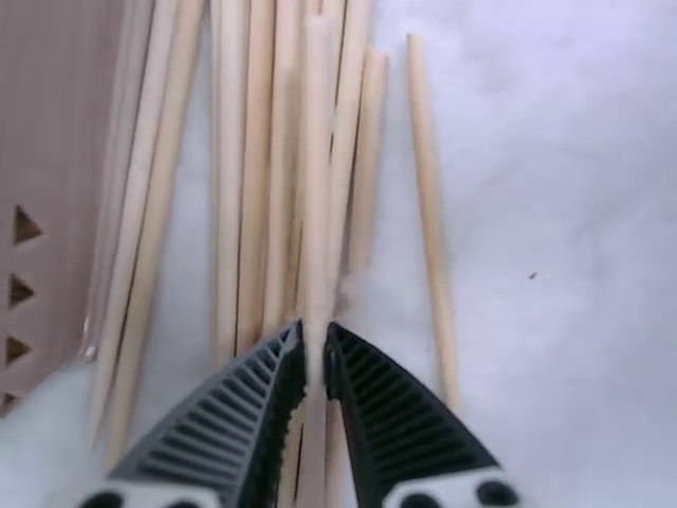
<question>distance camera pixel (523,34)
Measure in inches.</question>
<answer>4.6</answer>
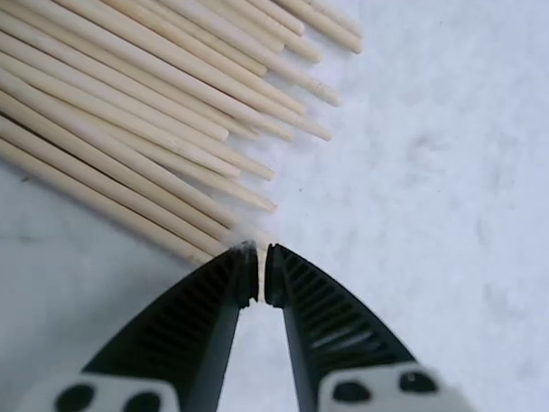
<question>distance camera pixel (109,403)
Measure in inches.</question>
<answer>2.9</answer>
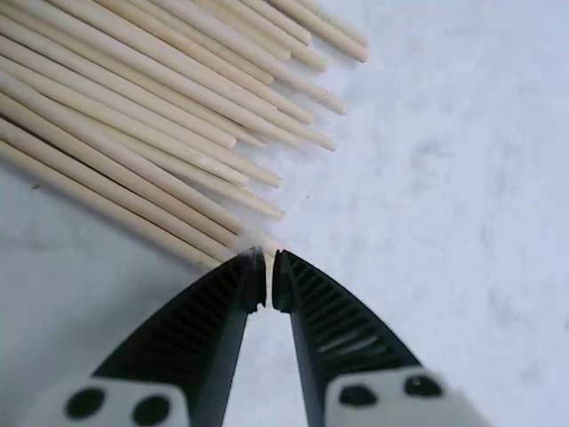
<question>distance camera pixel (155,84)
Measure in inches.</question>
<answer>5.7</answer>
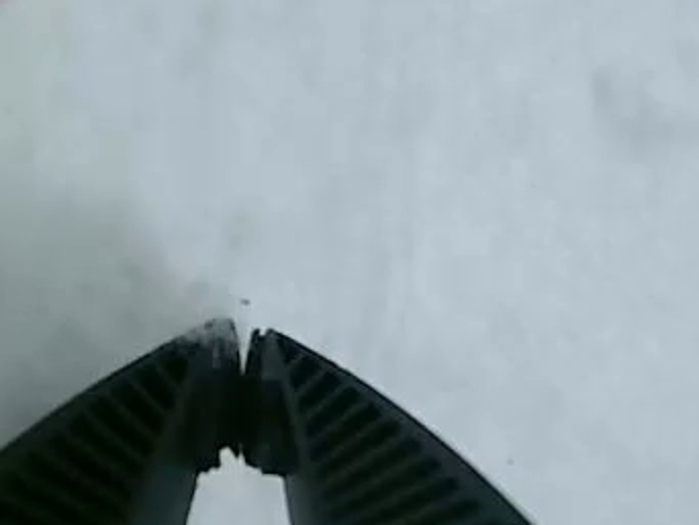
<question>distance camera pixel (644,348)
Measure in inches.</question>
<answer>7.3</answer>
